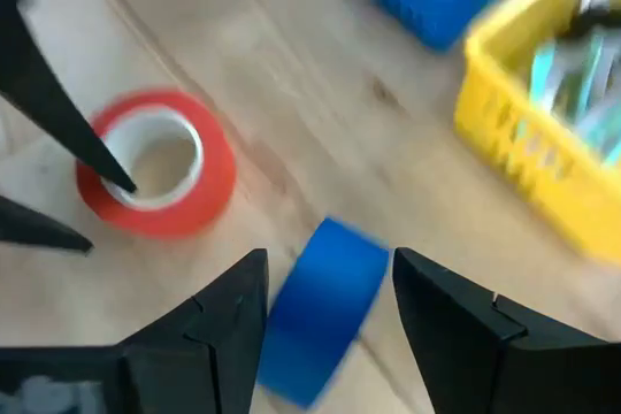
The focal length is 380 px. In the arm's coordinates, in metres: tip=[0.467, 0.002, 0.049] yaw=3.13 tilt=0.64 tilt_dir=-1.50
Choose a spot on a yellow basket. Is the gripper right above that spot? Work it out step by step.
Yellow basket: at (606, 206)
Where the gripper would land: (336, 284)
Offset right in the picture ~ 0.092 m
Offset up in the picture ~ 0.023 m
Picture right, in the arm's axes = (cos(yaw), sin(yaw)) = (cos(3.13), sin(3.13)) = (-1.000, 0.012)
Picture up, in the arm's axes = (-sin(yaw), cos(yaw)) = (-0.012, -1.000)
Move = offset right * picture right + offset up * picture up = 0.092 * (-1.000, 0.012) + 0.023 * (-0.012, -1.000) = (-0.092, -0.022) m
Target = tip + move = (0.467, 0.002) + (-0.092, -0.022) = (0.375, -0.020) m
Length of the move = sqrt((-0.092)**2 + (-0.022)**2) = 0.095 m
Lined up (within 0.02 m)? 0.095 >= 0.02, so no
